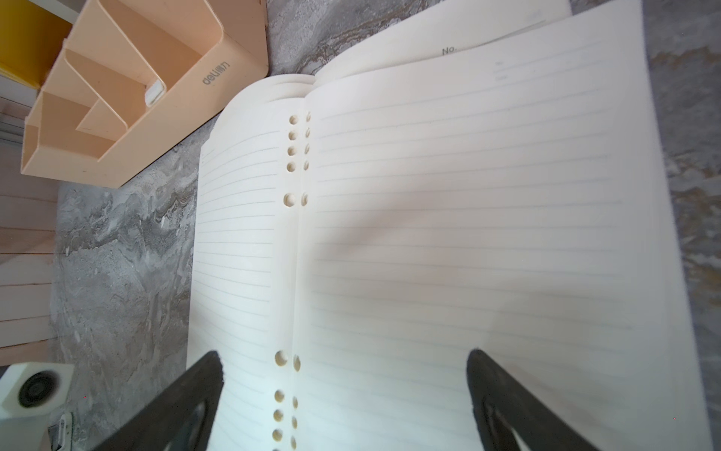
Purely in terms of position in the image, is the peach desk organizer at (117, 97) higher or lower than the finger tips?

Higher

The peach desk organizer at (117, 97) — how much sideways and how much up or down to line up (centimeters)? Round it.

Left: 24 cm, up: 8 cm

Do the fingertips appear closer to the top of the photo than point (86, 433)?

Yes

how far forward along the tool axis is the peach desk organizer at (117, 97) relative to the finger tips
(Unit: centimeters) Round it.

Approximately 22 cm

